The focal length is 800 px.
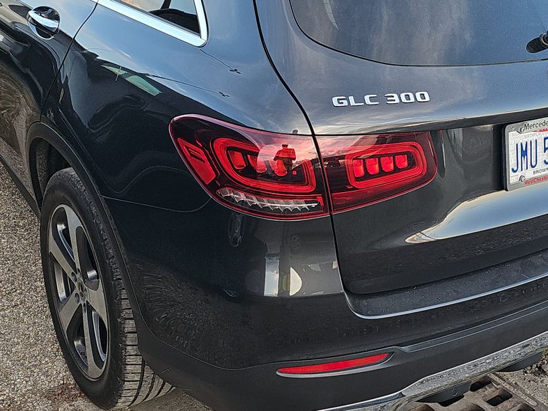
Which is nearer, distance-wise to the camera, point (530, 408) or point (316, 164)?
point (316, 164)

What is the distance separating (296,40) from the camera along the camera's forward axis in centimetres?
186

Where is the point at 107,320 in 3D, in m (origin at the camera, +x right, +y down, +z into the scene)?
(-0.50, 0.35, 2.45)

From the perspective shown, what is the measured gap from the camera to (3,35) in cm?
304

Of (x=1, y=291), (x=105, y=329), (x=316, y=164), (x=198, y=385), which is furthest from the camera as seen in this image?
(x=1, y=291)

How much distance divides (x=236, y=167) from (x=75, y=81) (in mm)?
867

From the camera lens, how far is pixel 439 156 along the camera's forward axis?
1.90m

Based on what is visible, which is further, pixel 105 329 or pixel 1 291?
pixel 1 291

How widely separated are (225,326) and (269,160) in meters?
0.43

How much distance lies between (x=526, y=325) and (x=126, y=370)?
1.17 m

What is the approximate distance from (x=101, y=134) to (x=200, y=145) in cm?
51

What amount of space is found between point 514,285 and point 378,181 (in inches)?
21.7

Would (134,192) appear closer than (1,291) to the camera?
Yes

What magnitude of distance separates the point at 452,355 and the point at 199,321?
0.65 metres

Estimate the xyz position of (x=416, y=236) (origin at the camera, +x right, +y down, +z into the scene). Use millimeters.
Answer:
(343, 74, 1924)

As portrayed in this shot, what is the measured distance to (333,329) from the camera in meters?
1.90

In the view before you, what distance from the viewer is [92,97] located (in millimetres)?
2353

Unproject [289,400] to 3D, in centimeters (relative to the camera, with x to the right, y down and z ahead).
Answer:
(4, 47, 197)

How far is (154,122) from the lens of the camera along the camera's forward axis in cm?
205

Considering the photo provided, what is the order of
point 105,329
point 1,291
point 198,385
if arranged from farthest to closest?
point 1,291 > point 105,329 > point 198,385

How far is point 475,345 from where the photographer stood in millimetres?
2086

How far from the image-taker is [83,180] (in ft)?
7.93

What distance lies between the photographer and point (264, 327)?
188 cm
